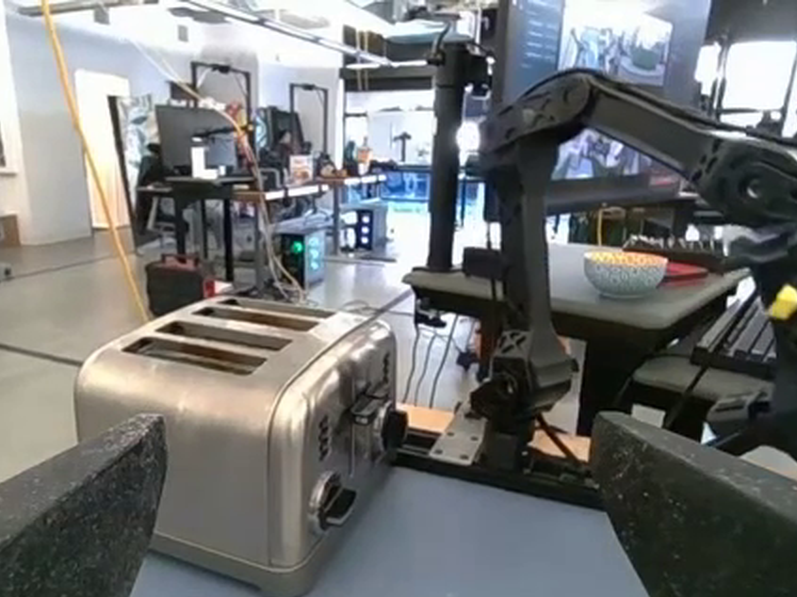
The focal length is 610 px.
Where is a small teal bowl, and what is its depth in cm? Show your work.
Pixel: (622, 274)
Edge pixels: (586, 274), (664, 274)
Apparent size = 664 - 586 = 78 px
Real size: about 12.2 cm
Distance = focal length * real size / apparent size = 610 * 12.2 / 78 = 95.4 cm
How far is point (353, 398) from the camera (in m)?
0.618
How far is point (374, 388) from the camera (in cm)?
67.0
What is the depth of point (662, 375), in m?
1.015
